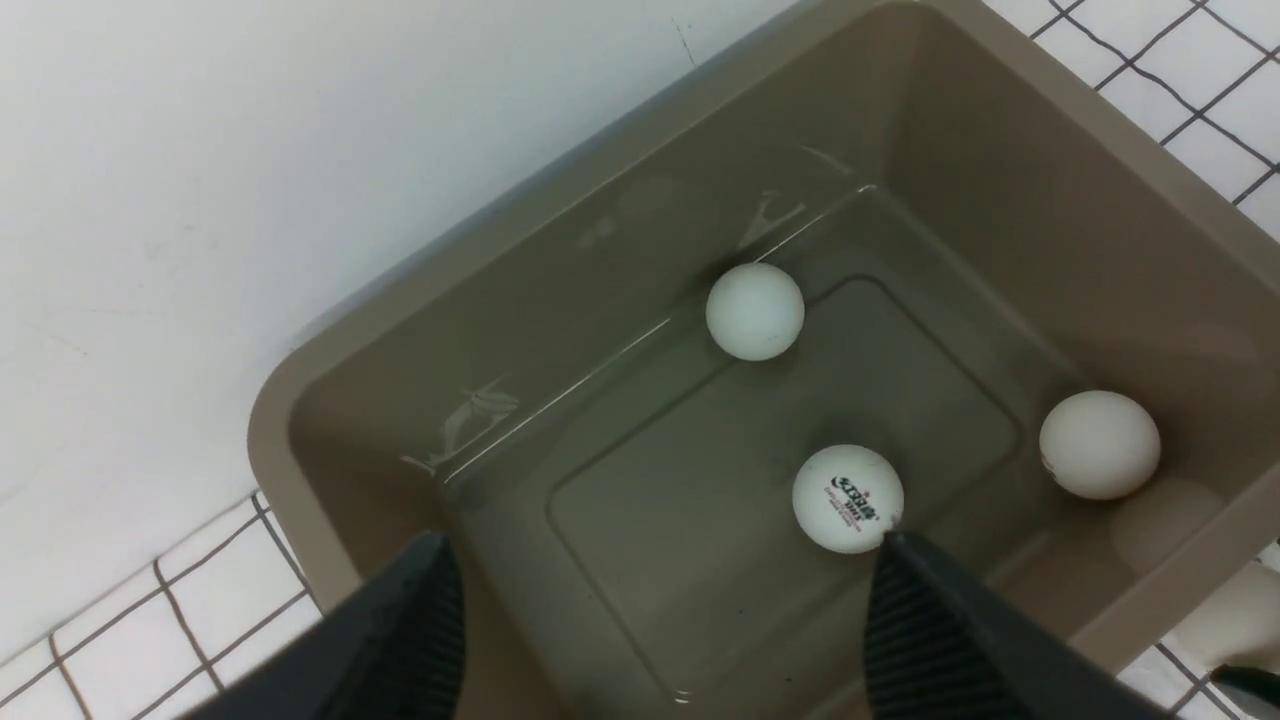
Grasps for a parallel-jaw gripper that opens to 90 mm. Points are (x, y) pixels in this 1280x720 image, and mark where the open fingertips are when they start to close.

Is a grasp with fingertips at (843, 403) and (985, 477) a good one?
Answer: No

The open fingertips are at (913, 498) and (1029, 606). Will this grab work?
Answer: No

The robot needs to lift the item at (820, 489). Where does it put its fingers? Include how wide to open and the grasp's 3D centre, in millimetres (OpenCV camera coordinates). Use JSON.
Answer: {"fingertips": [[773, 469], [917, 544]], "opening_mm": 60, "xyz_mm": [77, 52, 350]}

